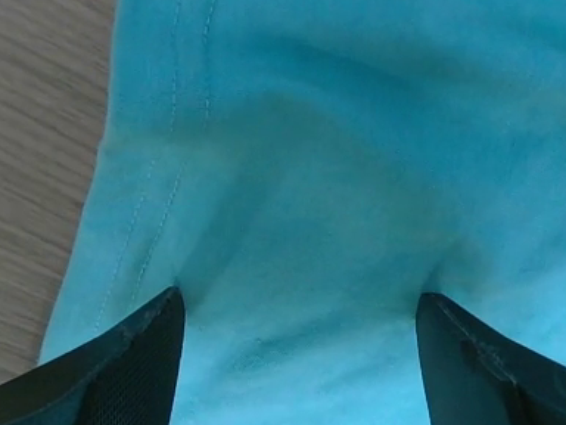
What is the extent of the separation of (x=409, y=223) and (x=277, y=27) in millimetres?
55

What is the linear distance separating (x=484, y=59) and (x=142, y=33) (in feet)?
0.230

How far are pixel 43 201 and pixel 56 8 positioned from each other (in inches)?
1.80

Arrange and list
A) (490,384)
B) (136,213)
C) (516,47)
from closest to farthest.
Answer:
(490,384) → (516,47) → (136,213)

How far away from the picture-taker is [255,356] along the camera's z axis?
16.1 centimetres

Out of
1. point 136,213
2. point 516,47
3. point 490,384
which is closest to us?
point 490,384

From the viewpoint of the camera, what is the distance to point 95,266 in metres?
0.150

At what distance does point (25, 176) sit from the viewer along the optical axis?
0.455ft

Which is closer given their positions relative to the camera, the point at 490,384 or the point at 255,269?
the point at 490,384

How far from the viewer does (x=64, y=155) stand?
135mm

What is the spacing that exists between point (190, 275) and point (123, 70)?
0.174 feet

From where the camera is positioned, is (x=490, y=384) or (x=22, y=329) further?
(x=22, y=329)

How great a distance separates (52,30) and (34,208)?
4.4 centimetres

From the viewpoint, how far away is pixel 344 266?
0.477ft

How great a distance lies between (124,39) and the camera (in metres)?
0.122

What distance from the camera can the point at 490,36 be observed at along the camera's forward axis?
115 millimetres

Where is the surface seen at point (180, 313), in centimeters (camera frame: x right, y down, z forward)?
(-2.5, 2.5, 14.5)

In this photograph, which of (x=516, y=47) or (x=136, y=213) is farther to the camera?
(x=136, y=213)

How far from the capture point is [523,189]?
132 mm

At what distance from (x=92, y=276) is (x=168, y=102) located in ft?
0.174

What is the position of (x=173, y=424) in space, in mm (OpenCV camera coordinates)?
(-33, 65, 176)

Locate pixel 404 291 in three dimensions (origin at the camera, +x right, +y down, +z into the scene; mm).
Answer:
(32, 20, 148)

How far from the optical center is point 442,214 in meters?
0.137
